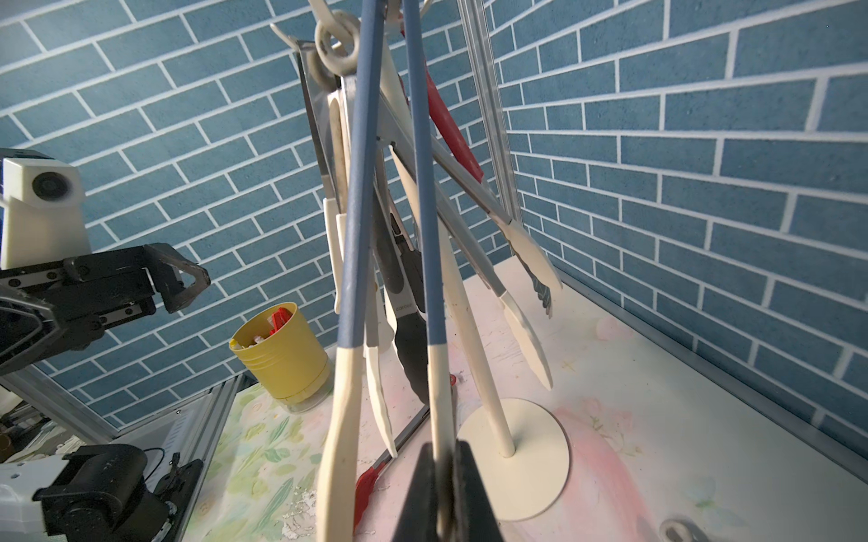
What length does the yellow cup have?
174 mm end to end.
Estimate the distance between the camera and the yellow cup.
Its depth is about 507 mm.
